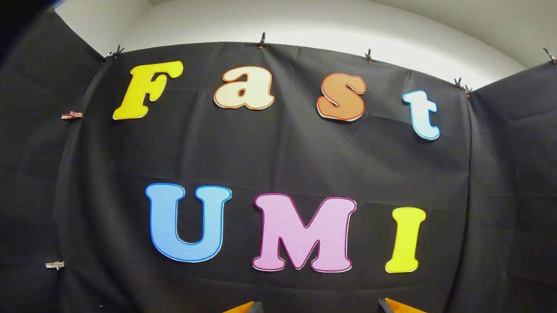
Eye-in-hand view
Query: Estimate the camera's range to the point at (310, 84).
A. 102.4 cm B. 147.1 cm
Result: A
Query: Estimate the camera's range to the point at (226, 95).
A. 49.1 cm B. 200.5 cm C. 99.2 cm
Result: C
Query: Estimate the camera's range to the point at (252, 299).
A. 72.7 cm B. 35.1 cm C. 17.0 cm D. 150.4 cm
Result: A
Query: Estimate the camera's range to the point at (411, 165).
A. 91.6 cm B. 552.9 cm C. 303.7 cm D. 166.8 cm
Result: A
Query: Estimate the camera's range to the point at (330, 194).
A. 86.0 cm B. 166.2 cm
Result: A
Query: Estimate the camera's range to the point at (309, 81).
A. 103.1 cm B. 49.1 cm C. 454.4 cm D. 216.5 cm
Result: A
